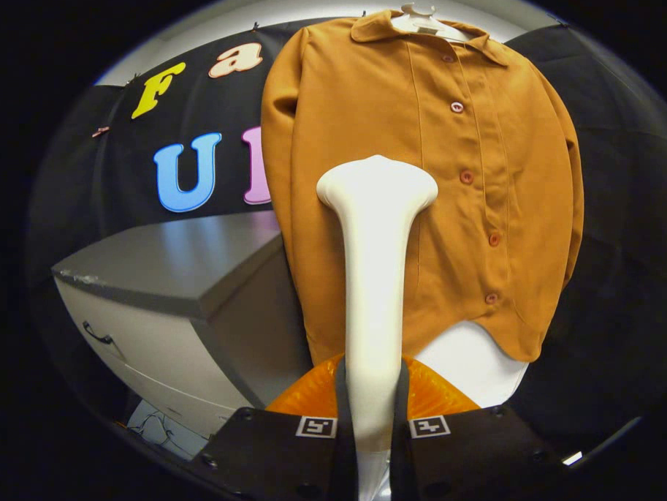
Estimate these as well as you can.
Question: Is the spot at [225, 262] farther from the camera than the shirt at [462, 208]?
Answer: No.

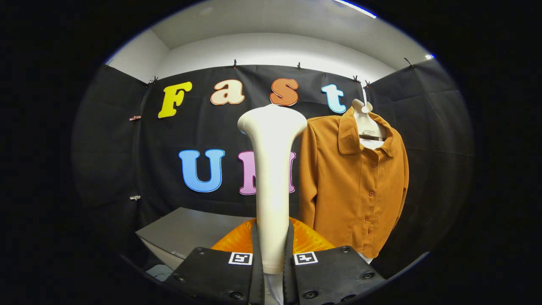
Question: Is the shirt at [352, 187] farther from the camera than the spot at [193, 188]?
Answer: No.

